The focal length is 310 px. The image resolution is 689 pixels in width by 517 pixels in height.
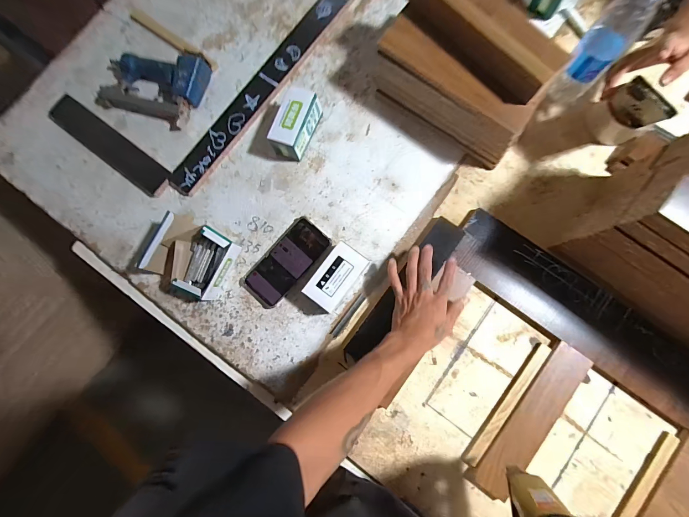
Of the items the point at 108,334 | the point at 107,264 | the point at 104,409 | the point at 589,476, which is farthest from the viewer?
the point at 104,409

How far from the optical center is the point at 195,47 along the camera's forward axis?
0.63 m

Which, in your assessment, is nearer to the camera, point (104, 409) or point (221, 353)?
point (221, 353)

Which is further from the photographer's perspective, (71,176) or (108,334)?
(108,334)

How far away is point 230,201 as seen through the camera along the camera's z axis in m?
0.60

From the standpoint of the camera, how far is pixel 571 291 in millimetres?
540

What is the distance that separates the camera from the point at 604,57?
1.718 feet

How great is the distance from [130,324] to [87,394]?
0.30m

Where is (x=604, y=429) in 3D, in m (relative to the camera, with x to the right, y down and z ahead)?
(0.432, 0.283, 0.518)

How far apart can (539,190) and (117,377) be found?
154.5 centimetres

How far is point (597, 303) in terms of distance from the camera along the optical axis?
53.4 cm

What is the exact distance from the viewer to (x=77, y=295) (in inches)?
38.88

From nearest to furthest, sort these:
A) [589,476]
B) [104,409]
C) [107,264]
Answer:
1. [589,476]
2. [107,264]
3. [104,409]

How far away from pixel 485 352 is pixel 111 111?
0.87 m

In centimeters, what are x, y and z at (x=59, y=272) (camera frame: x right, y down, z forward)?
(-84.0, 4.0, 92.3)

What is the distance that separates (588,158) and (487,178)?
0.20 meters

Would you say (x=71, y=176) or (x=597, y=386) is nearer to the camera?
(x=597, y=386)

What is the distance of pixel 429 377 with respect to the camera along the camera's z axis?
0.54 meters

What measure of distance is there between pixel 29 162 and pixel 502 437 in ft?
3.38

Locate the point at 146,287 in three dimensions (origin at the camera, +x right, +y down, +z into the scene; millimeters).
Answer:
(-374, 55, 591)

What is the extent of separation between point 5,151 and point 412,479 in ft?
3.31

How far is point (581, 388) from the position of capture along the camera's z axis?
1.727 ft

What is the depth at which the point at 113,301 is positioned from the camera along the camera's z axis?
1.13 m
